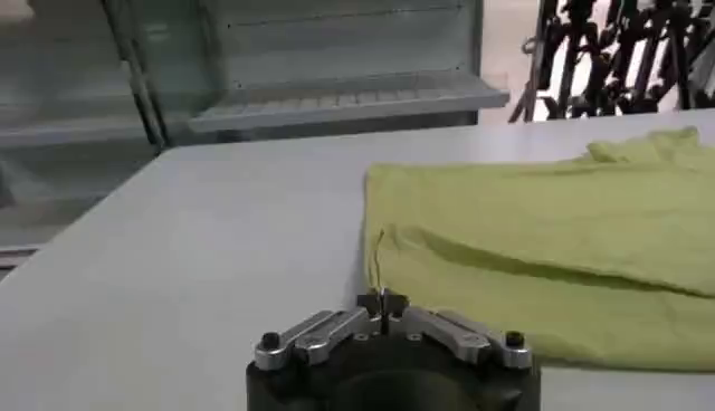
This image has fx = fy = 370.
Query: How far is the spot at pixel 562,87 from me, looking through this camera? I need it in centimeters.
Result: It's about 111.7 centimeters away.
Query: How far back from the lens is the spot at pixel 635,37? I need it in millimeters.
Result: 1055 millimeters from the camera.
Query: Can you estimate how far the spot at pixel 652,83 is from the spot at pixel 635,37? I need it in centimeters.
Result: 33.1 centimeters or so.
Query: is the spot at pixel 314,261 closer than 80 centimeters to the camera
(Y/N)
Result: Y
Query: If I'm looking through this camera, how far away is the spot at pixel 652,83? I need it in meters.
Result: It's 1.283 meters away.
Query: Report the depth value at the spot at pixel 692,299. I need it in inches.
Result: Depth: 9.6 inches.
